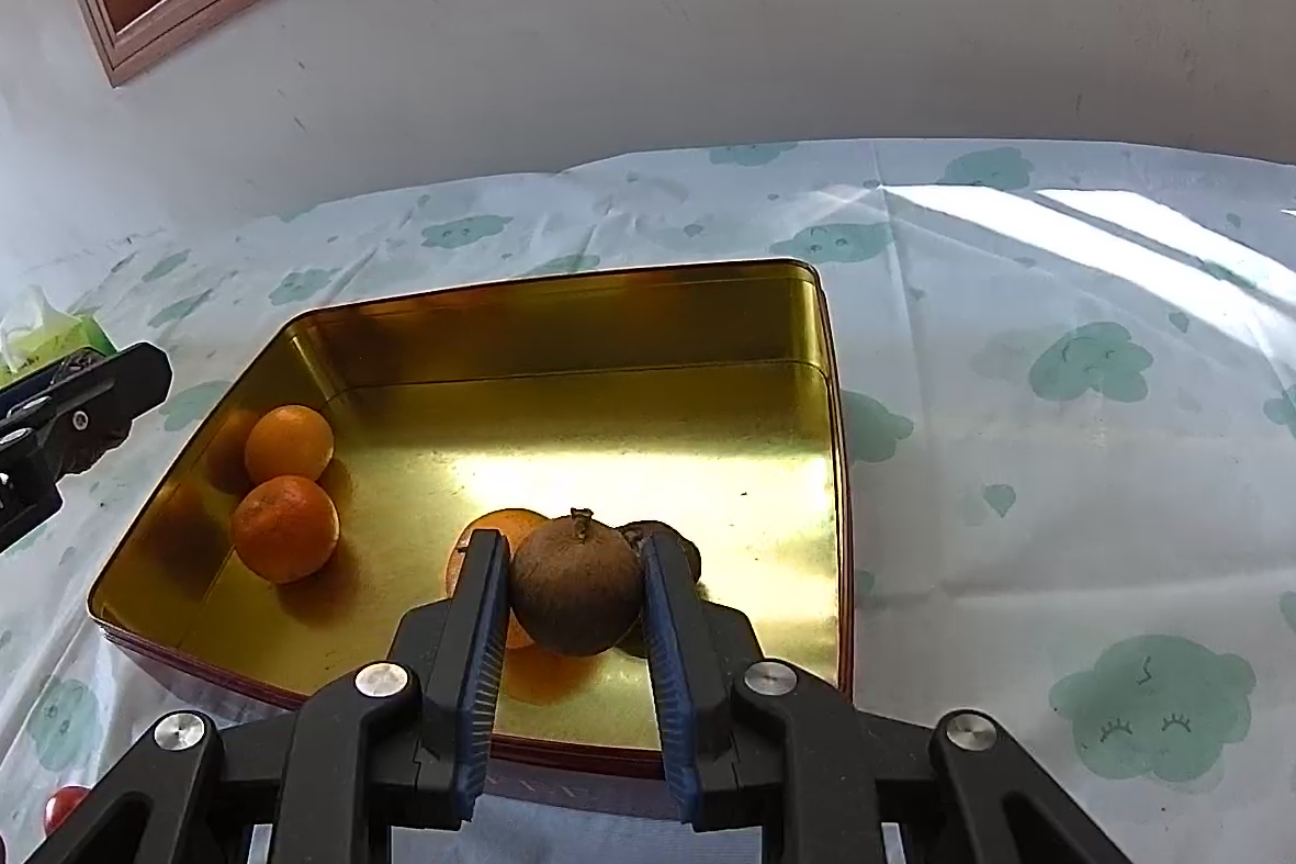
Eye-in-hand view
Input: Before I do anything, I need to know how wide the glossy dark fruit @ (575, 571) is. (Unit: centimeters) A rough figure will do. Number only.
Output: 2
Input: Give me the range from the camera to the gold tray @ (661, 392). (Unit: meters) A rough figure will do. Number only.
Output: 0.27
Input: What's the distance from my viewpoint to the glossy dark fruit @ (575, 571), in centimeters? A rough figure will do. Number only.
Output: 11
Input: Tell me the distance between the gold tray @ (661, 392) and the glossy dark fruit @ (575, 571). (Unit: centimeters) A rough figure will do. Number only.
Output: 17
